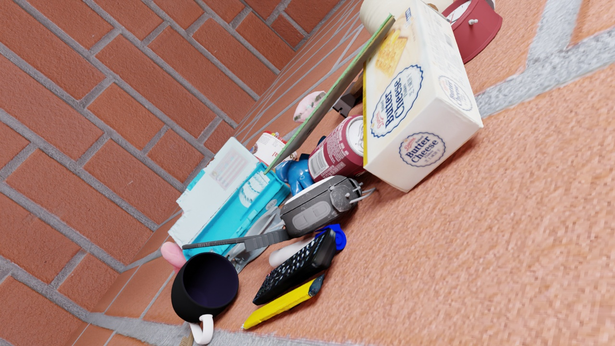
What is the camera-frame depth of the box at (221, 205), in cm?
82.6
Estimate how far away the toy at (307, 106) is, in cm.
104.6
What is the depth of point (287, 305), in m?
0.469
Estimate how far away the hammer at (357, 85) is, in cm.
70.2
